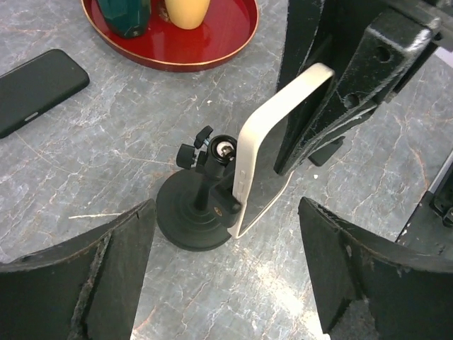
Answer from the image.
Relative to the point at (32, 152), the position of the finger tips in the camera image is lower.
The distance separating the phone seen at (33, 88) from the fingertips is 378 millimetres.
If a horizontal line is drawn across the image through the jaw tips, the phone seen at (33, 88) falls above it.
